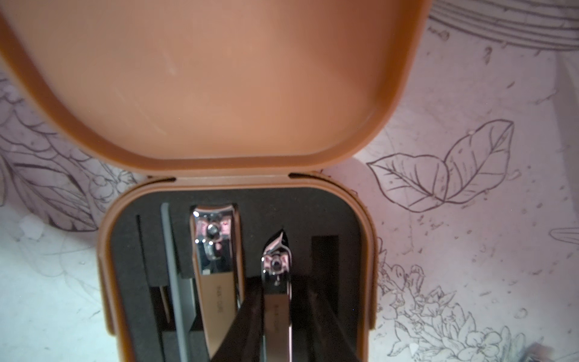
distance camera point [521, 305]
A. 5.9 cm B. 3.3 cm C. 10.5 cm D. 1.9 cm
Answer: C. 10.5 cm
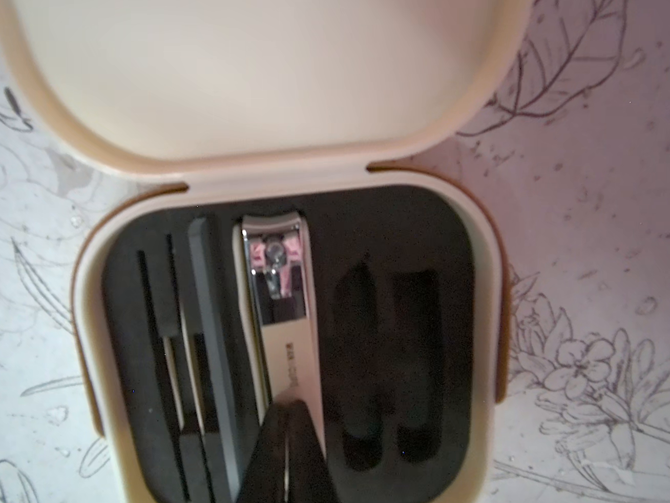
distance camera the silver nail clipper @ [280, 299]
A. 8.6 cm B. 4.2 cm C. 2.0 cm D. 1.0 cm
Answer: A. 8.6 cm
